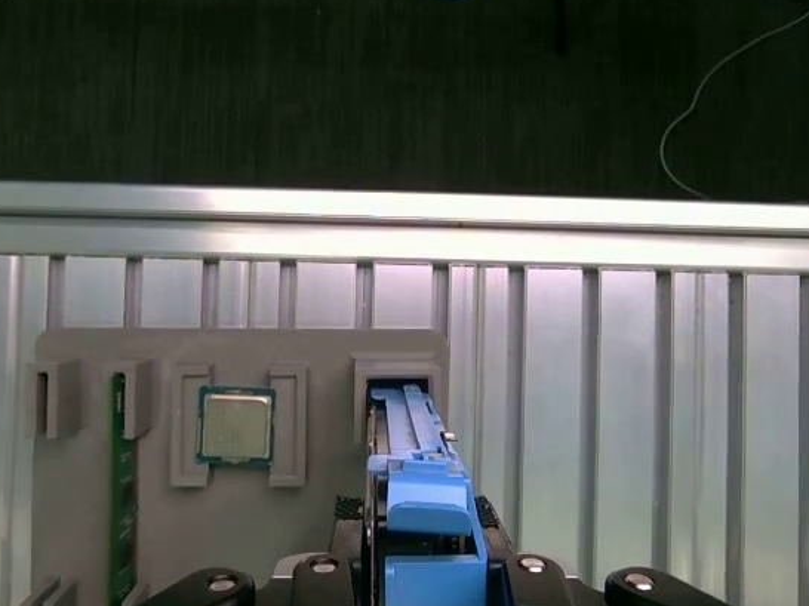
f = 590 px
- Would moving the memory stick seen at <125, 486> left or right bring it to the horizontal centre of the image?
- right
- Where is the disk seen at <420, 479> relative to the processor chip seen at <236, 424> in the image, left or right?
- right
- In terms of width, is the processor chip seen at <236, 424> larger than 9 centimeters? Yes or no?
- no
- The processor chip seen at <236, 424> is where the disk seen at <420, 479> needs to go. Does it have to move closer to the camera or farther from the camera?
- farther
